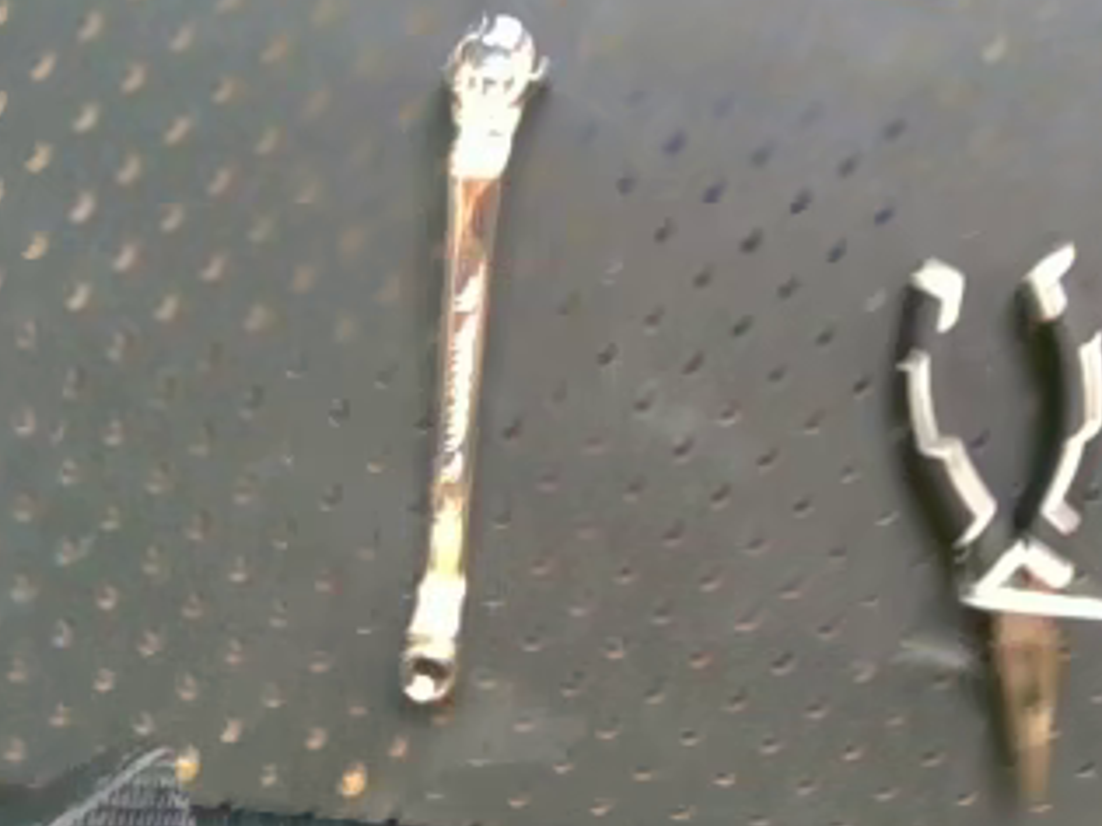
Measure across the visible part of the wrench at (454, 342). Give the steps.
Real span ≈ 18.2 cm
Edges: (402, 692), (504, 14)
Apparent span = sqrt((504 - 402)^2 + (692 - 14)^2) = 686 px
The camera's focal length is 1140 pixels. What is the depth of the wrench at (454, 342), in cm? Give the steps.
Depth = focal length * real span / apparent span = 1140 * 18.2 / 686 = 30.2 cm
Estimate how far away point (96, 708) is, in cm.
31.4
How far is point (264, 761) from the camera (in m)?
0.318
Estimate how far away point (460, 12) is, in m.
0.285
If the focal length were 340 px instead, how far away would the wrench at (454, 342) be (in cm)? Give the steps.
Depth = focal length * real span / apparent span = 340 * 18.2 / 686 = 9.0 cm
